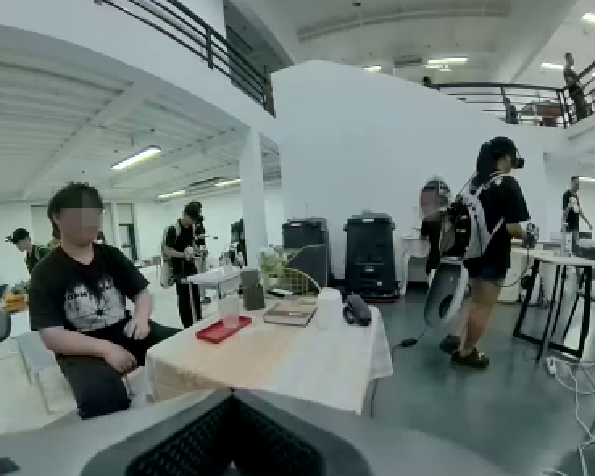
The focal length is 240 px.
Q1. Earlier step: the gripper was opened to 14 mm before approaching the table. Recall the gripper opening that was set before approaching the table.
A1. 14 mm

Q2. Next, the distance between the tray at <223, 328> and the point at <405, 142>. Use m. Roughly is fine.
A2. Approximately 3.5 meters.

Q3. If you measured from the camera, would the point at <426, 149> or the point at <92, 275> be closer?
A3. The point at <92, 275> is closest.

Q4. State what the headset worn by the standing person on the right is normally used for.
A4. It is normally used for viewing virtual or augmented reality scenes.

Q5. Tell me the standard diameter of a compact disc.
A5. A standard compact disc is 12 centimetres in diameter.

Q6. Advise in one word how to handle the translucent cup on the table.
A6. Gently

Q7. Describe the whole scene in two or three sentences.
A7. This is a bright indoor space with white walls, a grey floor and an upper level with railings. A person in a black T-shirt sits beside a cloth-covered table holding various small items, while other people stand around the room, some wearing equipment. Large dark cases stand near the back wall.

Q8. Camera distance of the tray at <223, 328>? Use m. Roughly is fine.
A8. 0.8 meters, roughly.

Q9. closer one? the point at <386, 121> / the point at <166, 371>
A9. It's the point at <166, 371>.

